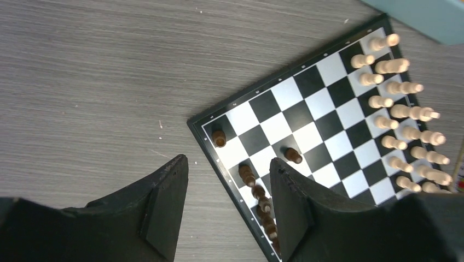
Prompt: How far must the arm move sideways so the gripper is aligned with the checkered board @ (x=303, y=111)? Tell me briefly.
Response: Probably 3.7 inches right.

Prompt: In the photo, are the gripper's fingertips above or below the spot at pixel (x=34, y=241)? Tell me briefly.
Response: The gripper's fingertips appear above the spot at pixel (x=34, y=241) in the photo.

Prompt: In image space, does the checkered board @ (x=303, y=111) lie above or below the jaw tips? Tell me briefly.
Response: The checkered board @ (x=303, y=111) appears above the jaw tips in the photo.

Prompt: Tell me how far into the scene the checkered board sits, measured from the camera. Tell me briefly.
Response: It's about 11.7 inches away.

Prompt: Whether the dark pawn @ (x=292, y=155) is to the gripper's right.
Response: Yes

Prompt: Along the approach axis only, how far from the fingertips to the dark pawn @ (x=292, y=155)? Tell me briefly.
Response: 3.3 inches.

